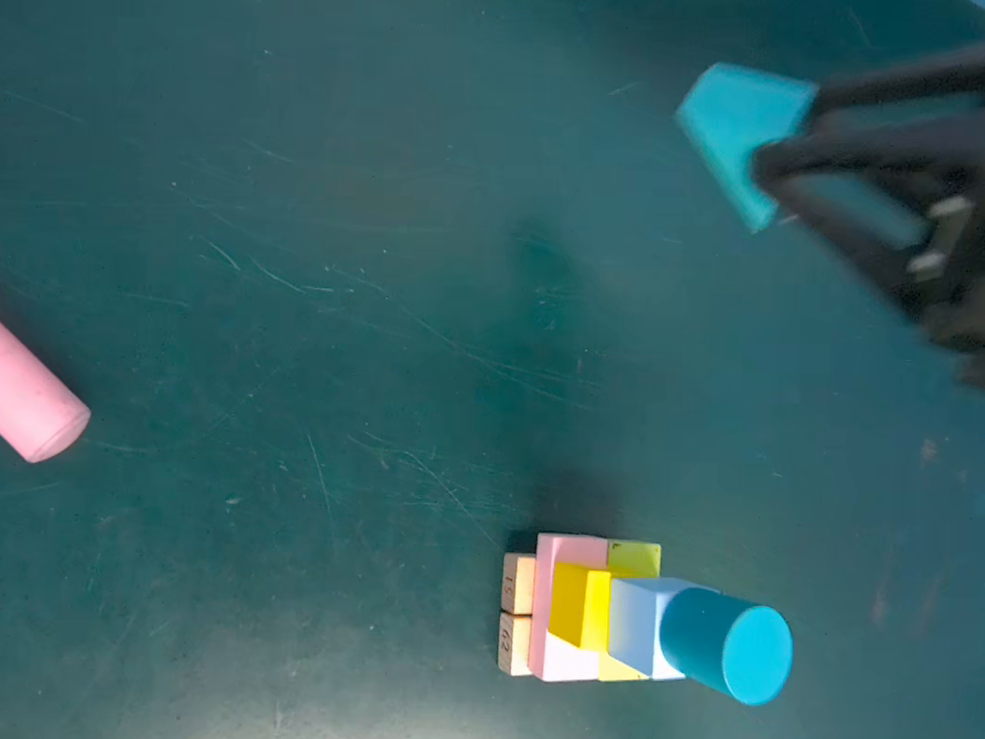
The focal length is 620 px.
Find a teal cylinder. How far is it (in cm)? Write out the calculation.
Location: (725, 638)
Opposite edges: (707, 685), (746, 602)
Apparent size = √((746 - 707)² + (685 - 602)²) = 92 px
Physical size ≈ 2.9 cm
Distance = focal length · physical size / apparent size = 620 · 2.9 / 92 = 19.5 cm
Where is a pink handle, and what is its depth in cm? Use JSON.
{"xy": [0, 378], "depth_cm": 20.2}
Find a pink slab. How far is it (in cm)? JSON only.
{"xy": [558, 548], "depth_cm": 27.9}
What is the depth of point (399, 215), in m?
0.28
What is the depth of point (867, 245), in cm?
19.0
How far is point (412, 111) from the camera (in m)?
0.28
